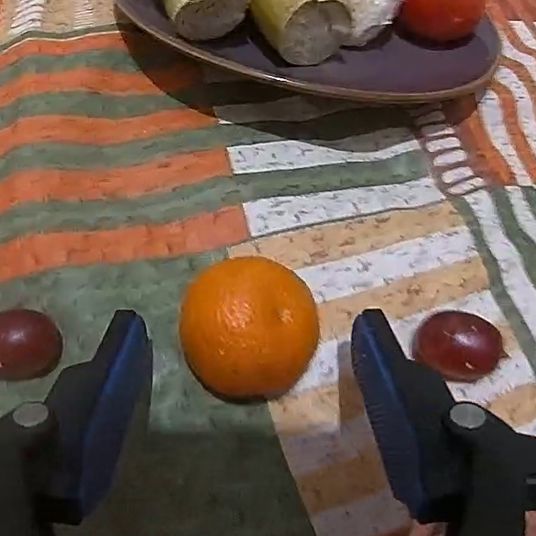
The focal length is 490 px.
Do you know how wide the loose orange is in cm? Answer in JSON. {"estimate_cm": 3.6}
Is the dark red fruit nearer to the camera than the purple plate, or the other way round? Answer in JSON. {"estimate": "dark red fruit"}
